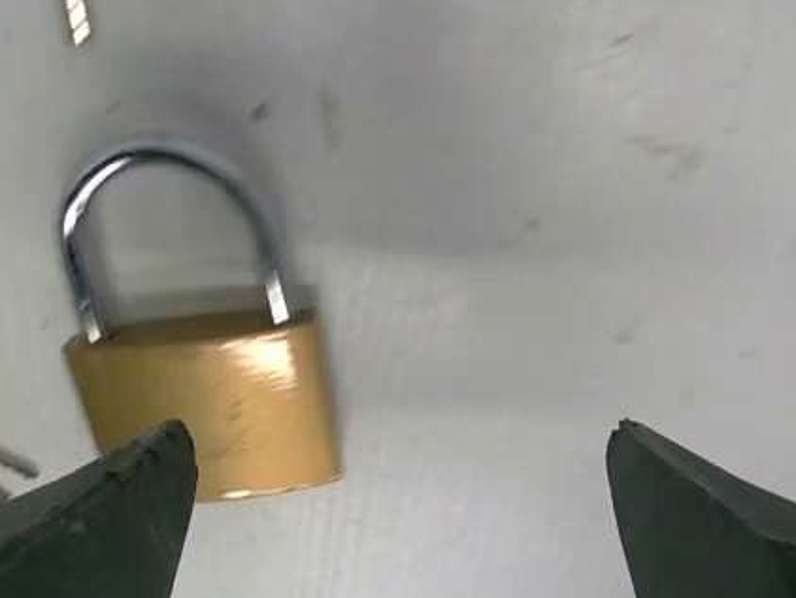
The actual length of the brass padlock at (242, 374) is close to 4 inches.
